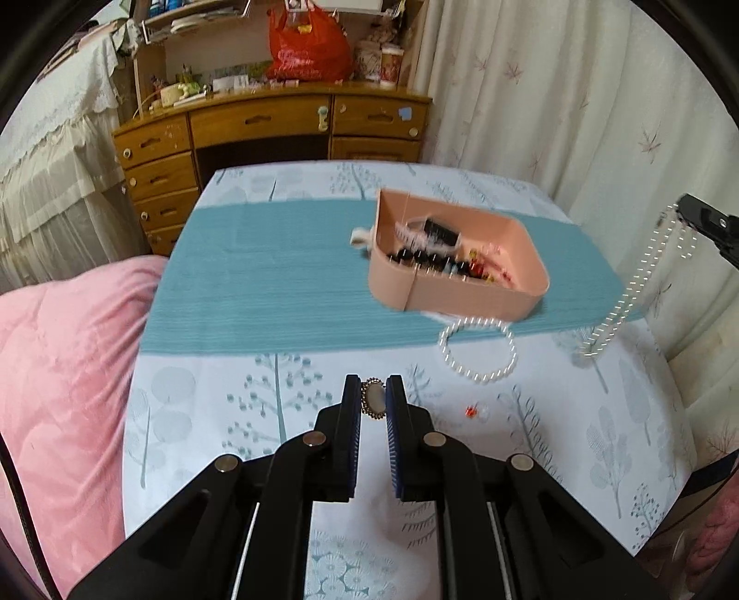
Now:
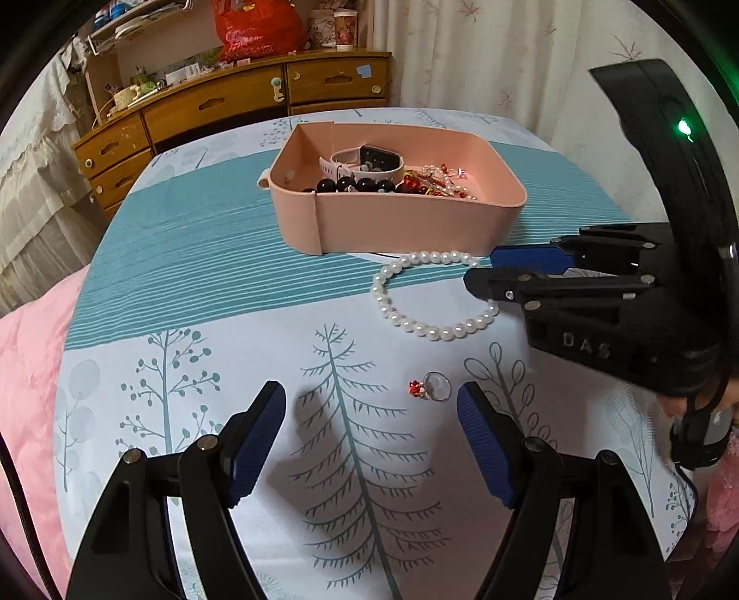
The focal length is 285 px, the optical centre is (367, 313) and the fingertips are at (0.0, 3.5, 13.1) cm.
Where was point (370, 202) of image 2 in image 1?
[450, 283]
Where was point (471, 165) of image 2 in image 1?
[509, 246]
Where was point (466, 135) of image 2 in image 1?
[509, 220]
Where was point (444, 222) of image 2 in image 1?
[492, 300]
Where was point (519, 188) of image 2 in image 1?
[545, 276]
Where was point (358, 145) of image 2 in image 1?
[425, 216]
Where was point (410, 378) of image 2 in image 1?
[466, 405]
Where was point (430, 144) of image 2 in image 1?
[480, 223]
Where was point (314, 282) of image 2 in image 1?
[398, 331]
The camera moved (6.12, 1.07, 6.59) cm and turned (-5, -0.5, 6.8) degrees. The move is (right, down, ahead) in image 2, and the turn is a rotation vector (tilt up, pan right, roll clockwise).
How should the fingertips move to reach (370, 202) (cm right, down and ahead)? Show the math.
Same point in image 1: (450, 283)
Lens distortion: small
Without the rotation = (450, 283) rotated by (5, 0.5, -6.8) degrees = (448, 248)
Disparity in x = 448 - 370 = 78 px
Pixels from centre = 448 - 367 = 81 px
Depth = (focal length * move right - pixels from centre * move ahead) / disparity = (285 * 6.12 - 81 * 6.59) / 78 = (1744.2 - 533.79) / 78 = 1210.41 / 78 = 15.5 cm
Right of the camera: about 0.2 cm
Down from the camera: about -6.3 cm
Offset = (right, down, depth) - fingertips = (0.2, -6.3, 15.5) - (0.0, 3.5, 13.1) = (0.2, -9.8, 2.4) cm
Between the fingers? no
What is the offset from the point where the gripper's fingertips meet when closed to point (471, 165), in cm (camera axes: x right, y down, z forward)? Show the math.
Same point in image 1: (509, 246)
Lens distortion: too large to triangulate
Estimated depth: about 23.9 cm
Right of the camera: about 10.2 cm
Down from the camera: about -14.5 cm
Offset = (right, down, depth) - fingertips = (10.2, -14.5, 23.9) - (0.0, 3.5, 13.1) = (10.2, -18.0, 10.8) cm
Between the fingers? no
